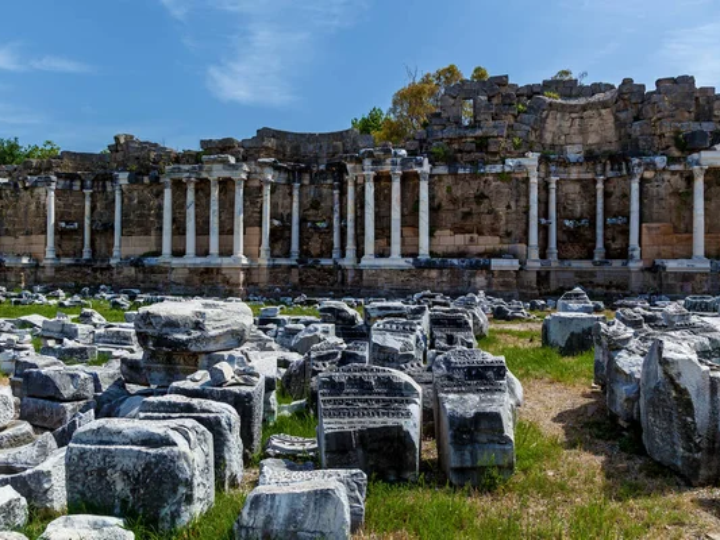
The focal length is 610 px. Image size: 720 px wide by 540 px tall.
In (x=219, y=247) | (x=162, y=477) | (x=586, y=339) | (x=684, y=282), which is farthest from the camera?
(x=219, y=247)

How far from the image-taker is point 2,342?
10.7m

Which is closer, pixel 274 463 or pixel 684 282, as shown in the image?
pixel 274 463

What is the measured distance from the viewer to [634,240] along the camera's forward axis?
21468 millimetres

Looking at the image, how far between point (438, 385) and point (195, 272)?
1842 centimetres

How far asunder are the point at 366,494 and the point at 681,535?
2171 millimetres

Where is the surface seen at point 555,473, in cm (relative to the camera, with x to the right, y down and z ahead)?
(171, 177, 537)

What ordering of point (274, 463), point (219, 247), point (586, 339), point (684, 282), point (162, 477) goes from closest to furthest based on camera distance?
point (162, 477)
point (274, 463)
point (586, 339)
point (684, 282)
point (219, 247)

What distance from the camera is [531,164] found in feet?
69.7

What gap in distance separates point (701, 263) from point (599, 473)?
17.3 meters

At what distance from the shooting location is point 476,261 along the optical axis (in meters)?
20.6

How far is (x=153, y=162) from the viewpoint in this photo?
25425 mm

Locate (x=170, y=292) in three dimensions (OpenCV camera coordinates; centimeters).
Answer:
(-708, 83, 2281)

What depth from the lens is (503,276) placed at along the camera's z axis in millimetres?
20446

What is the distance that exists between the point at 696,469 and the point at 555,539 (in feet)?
5.90

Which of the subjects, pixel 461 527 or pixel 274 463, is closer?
pixel 461 527

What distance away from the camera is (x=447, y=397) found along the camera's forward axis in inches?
216

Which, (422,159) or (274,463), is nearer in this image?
(274,463)

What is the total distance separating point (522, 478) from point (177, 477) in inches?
110

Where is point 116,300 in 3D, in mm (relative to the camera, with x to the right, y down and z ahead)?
(-7538, 942, 18877)

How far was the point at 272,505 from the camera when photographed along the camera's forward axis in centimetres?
373

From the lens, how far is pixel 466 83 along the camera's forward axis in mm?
23217

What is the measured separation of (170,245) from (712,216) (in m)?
19.8
